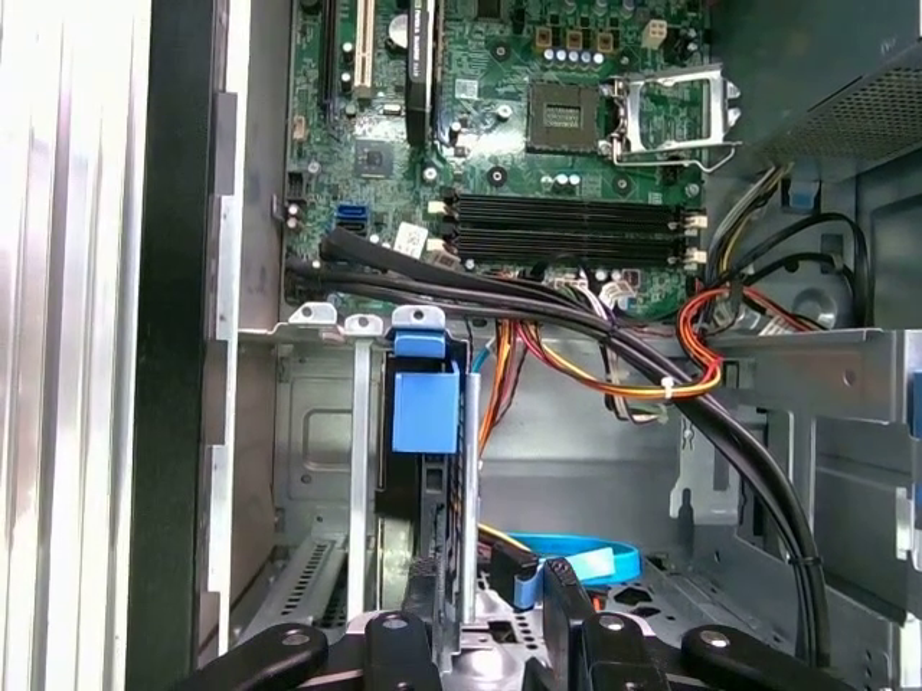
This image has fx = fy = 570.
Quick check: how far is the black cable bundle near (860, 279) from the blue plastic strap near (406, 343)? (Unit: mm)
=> 312 millimeters
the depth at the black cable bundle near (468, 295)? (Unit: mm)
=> 259 millimeters
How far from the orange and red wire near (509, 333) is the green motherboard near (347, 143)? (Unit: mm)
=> 150 millimeters
